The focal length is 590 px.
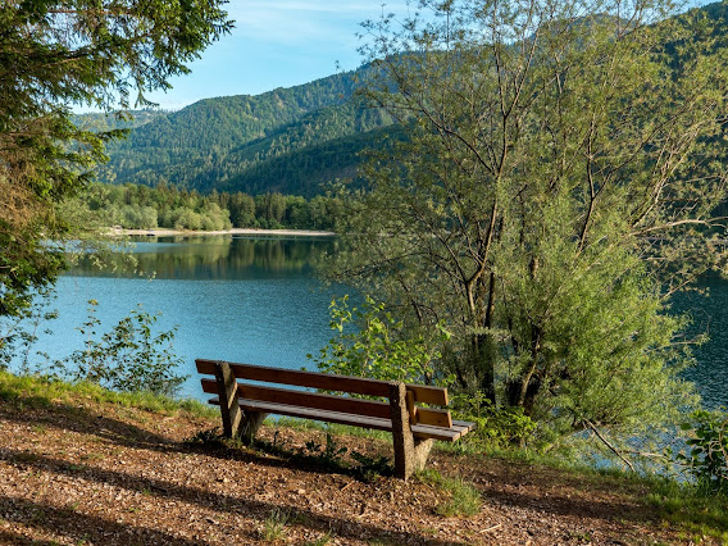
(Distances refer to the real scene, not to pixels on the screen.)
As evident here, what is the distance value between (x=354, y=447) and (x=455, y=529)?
2.40m

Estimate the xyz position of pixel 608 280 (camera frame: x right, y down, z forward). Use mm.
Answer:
(4574, 132, 11171)

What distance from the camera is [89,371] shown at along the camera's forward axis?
36.6ft

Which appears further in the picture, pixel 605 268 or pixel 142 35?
pixel 605 268

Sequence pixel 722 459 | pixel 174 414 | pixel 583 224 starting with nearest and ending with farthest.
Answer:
1. pixel 722 459
2. pixel 174 414
3. pixel 583 224

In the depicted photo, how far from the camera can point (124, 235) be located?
11774 millimetres

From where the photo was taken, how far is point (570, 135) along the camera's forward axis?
40.1 feet

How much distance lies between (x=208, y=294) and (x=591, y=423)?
3265cm

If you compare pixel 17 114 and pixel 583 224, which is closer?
pixel 17 114

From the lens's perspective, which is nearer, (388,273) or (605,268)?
(605,268)

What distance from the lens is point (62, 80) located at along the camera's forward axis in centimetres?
850

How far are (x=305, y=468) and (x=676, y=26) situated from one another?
1122 cm

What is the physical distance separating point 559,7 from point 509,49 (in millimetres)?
1147

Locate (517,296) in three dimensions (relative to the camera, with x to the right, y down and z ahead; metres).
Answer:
(3.03, 0.47, 11.79)

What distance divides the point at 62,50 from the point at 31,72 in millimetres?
616

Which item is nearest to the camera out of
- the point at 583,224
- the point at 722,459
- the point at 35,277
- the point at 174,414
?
the point at 722,459

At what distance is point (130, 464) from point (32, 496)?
997 millimetres

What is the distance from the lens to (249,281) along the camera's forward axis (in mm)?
48815

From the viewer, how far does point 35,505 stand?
162 inches

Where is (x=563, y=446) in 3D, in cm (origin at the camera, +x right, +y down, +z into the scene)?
(377, 329, 1128)

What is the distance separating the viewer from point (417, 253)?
1383 centimetres

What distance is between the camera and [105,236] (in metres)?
11.6

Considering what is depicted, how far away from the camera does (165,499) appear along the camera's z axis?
455 cm
